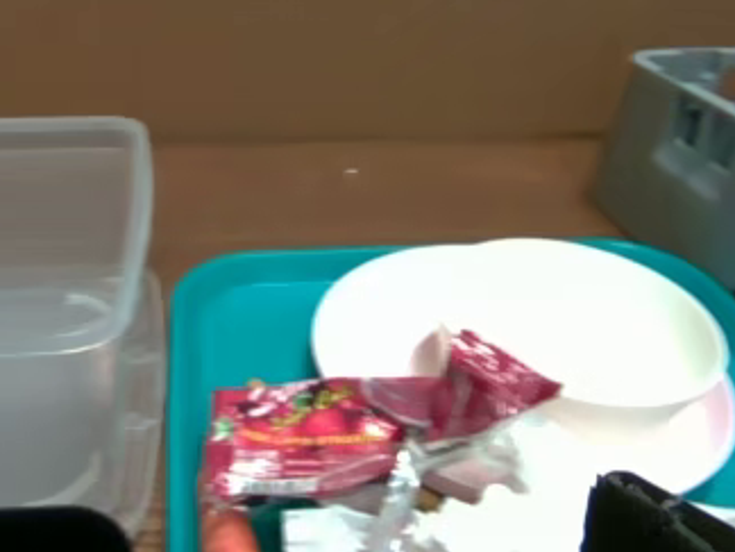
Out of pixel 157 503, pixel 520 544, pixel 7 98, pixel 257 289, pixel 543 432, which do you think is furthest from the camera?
pixel 7 98

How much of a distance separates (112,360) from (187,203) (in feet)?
0.959

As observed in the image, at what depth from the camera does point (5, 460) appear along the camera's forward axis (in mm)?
254

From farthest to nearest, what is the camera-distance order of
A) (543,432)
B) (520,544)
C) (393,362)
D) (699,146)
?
(699,146) → (393,362) → (543,432) → (520,544)

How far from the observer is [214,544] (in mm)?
257

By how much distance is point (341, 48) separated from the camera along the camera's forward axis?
0.579 meters

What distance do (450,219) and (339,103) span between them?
152mm

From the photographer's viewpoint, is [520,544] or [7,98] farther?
[7,98]

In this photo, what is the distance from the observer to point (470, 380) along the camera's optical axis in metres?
0.277

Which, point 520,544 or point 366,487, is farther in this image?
point 366,487

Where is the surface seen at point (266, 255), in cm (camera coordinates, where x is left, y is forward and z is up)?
(5.9, 42.4, 1.2)

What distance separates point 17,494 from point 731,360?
350 millimetres

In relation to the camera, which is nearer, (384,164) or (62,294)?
(62,294)

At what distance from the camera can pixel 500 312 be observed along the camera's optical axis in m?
0.382

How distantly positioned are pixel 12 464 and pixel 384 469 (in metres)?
0.137

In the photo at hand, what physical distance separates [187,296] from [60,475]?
134mm

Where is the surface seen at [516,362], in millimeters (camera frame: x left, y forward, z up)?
(-51, 276, -30)

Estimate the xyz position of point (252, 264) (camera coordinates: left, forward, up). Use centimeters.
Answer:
(6.7, 42.2, 0.6)

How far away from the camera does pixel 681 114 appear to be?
48.2 cm

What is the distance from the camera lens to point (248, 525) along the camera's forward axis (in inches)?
10.46

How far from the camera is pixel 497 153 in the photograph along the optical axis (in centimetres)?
62.2

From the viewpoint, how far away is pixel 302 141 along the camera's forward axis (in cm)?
60.9

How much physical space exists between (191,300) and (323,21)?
28.0cm
